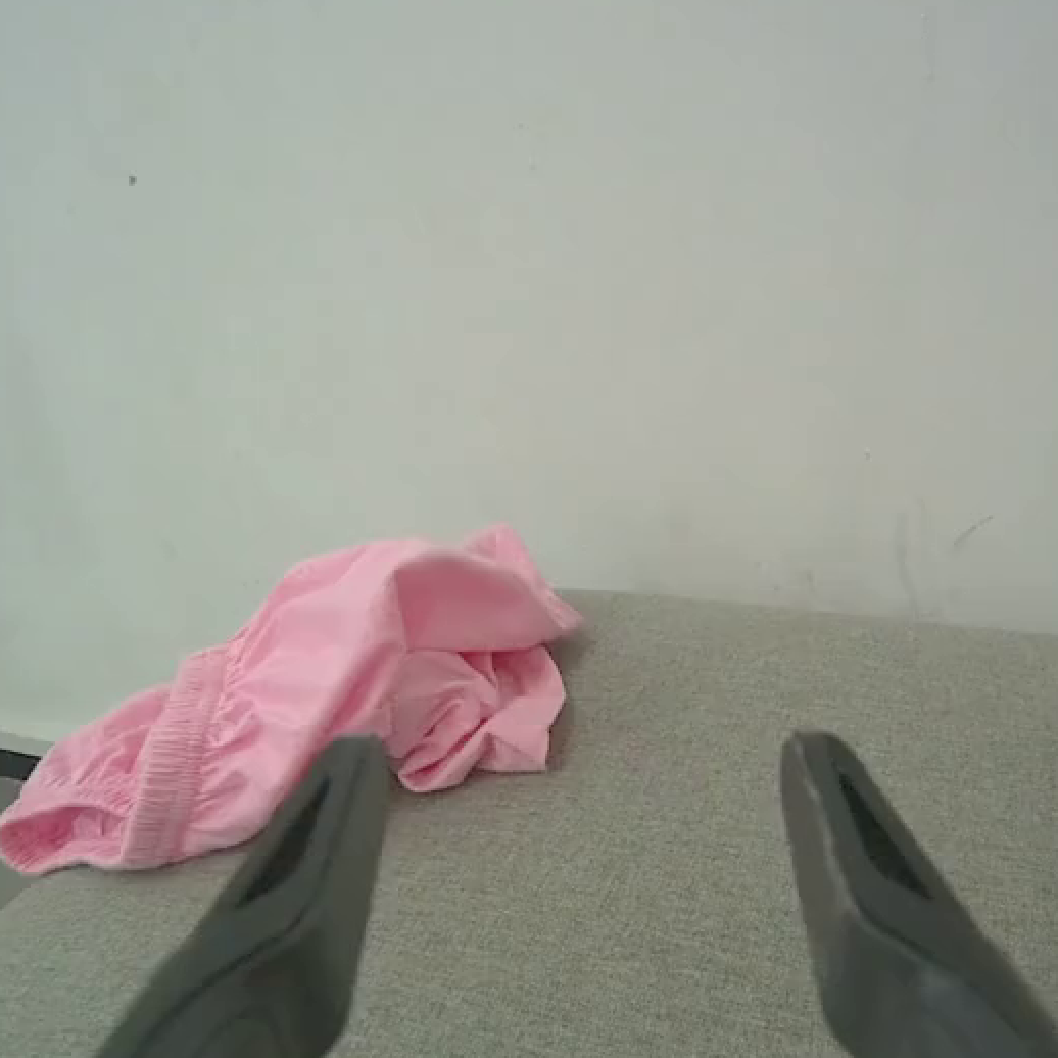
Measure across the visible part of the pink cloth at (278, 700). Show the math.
Real size ≈ 23.4 cm
Edge pixels: (42, 760), (577, 625)
Apparent size = √((577 - 42)² + (760 - 625)²) = 552 px
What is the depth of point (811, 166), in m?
0.512
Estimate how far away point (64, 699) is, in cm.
99.9
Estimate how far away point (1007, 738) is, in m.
0.379
